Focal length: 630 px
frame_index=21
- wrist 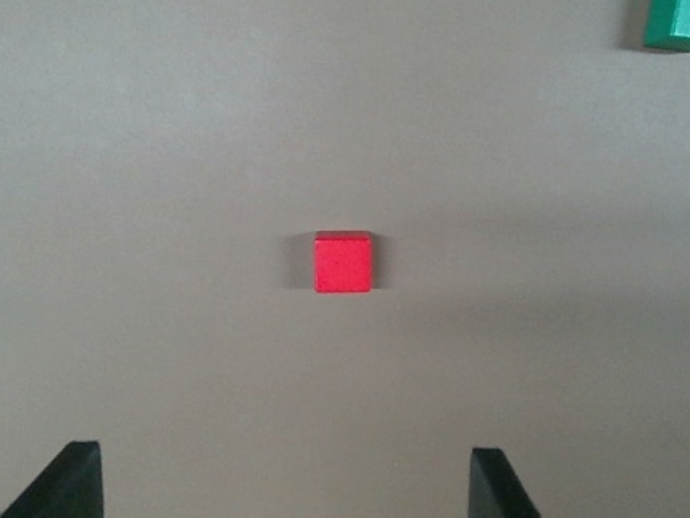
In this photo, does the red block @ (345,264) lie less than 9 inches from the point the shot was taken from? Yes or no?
no
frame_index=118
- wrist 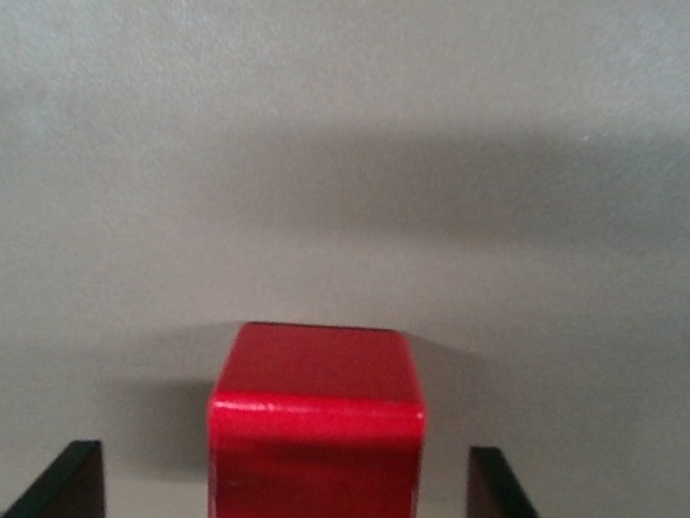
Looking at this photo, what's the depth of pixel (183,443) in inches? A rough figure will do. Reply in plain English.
8 inches from the camera.
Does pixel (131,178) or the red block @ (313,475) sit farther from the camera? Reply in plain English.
Farther: pixel (131,178)
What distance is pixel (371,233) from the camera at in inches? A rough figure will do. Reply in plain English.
It's 7 inches away.
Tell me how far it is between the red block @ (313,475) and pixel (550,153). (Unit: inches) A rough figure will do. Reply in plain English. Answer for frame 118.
~4 inches
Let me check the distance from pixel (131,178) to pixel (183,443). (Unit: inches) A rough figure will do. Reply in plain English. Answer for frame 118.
It's about 3 inches.
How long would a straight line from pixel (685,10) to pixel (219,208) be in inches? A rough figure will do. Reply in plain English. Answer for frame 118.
It's about 5 inches.
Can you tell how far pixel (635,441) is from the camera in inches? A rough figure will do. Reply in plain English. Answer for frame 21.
The camera is 25 inches from pixel (635,441).
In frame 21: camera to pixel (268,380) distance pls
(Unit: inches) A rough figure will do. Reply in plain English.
I'd estimate 25 inches.
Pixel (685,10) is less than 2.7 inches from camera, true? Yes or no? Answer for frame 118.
no
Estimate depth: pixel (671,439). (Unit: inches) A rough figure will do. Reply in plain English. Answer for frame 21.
Close to 25 inches.
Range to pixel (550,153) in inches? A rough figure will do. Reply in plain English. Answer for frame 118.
Roughly 7 inches from the viewpoint.
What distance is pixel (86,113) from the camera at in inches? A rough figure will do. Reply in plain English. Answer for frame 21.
Pixel (86,113) sits about 23 inches away.
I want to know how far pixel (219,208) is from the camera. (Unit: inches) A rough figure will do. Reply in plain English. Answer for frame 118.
I'd say 7 inches.
